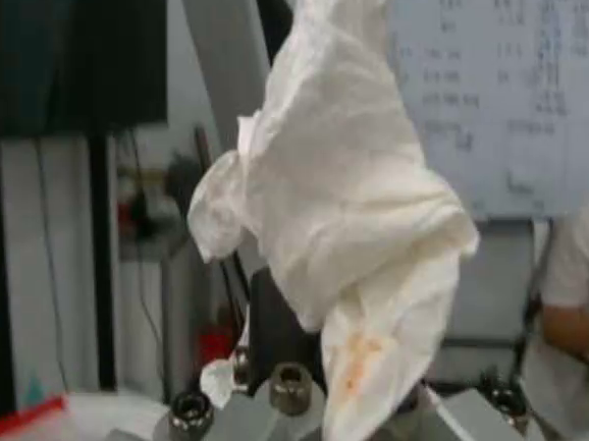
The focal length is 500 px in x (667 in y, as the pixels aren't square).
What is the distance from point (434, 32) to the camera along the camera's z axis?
2676 millimetres

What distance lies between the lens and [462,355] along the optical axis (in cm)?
313.7

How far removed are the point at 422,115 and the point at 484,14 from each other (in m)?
0.483

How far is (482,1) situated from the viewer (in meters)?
2.655

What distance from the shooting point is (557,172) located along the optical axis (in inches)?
111.31

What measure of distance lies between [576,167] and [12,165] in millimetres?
2809

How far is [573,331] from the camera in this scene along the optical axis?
5.510ft

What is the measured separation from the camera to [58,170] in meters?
1.180

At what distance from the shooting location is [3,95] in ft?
2.713

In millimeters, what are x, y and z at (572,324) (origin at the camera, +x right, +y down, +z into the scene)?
(924, 263, 1690)

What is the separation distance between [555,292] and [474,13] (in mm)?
1329

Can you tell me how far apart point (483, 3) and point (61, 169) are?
7.395 ft

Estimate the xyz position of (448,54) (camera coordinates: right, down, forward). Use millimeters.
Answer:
(808, -651, 2698)

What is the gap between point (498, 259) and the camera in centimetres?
311.7

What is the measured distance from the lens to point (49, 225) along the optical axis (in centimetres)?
114.7

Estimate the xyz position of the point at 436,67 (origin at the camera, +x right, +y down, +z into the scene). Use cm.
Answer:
(74.8, -60.3, 271.0)

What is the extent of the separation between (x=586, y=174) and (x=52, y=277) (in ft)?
9.098
